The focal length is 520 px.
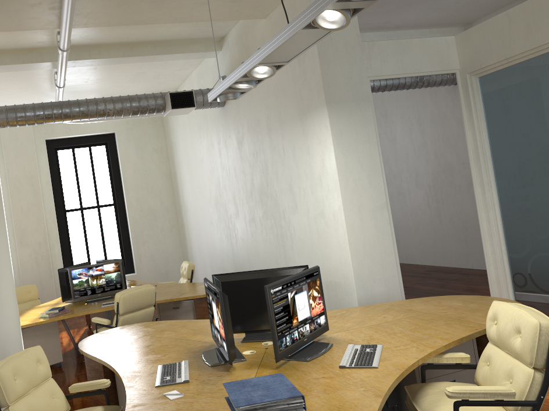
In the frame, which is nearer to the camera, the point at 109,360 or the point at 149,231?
the point at 109,360

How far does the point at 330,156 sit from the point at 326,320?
217 centimetres

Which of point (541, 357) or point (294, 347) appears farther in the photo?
point (294, 347)

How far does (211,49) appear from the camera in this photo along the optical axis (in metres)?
8.01

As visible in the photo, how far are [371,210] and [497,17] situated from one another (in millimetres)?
2377

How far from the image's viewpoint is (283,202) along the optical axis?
22.7ft

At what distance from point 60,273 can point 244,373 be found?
4.95m

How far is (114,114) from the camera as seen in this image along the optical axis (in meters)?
7.50

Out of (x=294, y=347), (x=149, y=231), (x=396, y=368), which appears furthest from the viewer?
(x=149, y=231)

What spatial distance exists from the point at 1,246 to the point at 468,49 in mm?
5459

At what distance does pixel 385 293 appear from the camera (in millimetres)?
5851

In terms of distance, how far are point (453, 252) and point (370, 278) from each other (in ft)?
19.3

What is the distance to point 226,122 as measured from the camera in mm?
8311

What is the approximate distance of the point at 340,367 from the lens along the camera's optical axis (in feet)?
11.0

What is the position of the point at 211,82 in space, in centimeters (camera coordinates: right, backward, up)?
(-107, -870, 209)

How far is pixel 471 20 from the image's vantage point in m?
9.73

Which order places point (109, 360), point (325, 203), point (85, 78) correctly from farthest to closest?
point (85, 78)
point (325, 203)
point (109, 360)

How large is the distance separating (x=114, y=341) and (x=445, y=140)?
8.21m

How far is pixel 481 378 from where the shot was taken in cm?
349

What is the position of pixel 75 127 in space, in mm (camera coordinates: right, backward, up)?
(-4431, -11043, 1778)

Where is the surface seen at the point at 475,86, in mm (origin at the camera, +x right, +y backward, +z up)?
(2223, -6353, 1341)

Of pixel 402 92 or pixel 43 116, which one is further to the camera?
pixel 402 92

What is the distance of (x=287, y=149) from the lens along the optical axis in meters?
6.59
